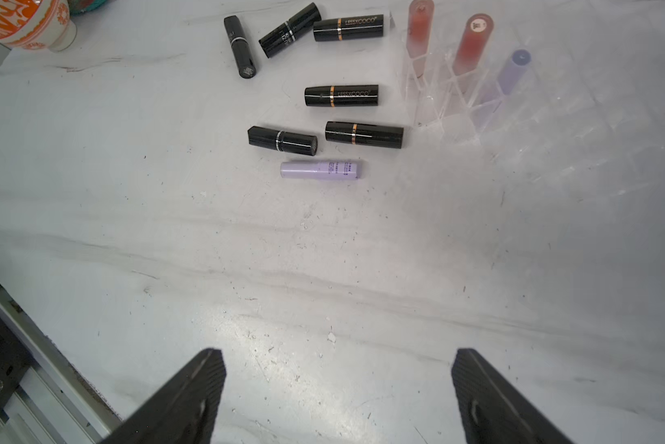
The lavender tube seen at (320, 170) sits 28 centimeters from the camera.
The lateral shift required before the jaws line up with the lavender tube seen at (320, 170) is 2 centimeters left.
